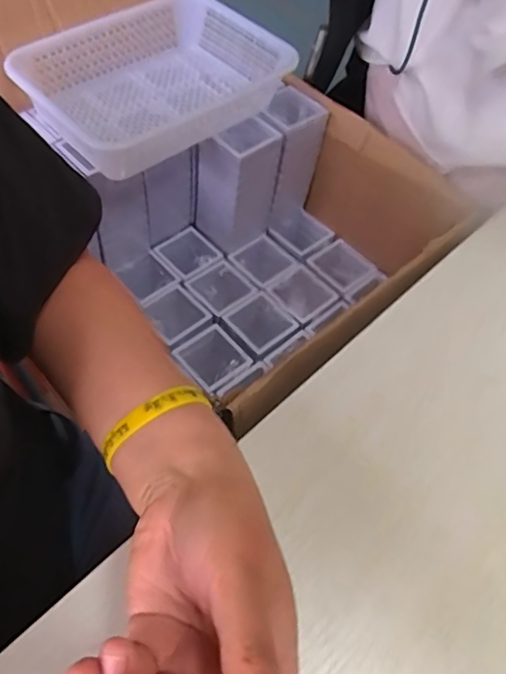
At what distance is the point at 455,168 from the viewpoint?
0.839m

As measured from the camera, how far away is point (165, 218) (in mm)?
950

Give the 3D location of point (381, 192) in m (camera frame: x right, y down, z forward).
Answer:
(0.195, -0.224, 0.871)

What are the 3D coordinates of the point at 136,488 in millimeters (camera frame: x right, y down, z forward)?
(-61, 78, 276)

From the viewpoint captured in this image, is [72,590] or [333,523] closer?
[72,590]

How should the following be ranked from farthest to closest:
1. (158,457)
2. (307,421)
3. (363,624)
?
(307,421), (363,624), (158,457)

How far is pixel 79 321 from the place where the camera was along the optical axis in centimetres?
34.0

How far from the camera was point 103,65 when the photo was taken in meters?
0.826

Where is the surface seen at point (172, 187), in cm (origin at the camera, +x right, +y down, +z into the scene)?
(-14.1, -25.8, 92.5)

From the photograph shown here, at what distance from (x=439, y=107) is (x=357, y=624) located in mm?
779

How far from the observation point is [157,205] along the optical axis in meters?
0.954

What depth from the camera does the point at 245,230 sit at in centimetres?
92.9

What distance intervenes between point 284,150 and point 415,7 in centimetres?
26.0

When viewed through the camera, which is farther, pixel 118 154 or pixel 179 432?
pixel 118 154

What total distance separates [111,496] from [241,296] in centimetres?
45.3

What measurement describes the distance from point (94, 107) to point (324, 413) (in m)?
0.675

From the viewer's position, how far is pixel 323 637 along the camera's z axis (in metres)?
0.296

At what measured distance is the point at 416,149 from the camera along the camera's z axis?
33.72 inches

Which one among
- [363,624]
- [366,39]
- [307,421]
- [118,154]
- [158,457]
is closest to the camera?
[158,457]

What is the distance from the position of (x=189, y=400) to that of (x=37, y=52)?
70.9cm

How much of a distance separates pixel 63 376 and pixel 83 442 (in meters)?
0.210

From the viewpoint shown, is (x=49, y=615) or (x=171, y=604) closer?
(x=171, y=604)

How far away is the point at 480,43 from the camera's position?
72.9 centimetres
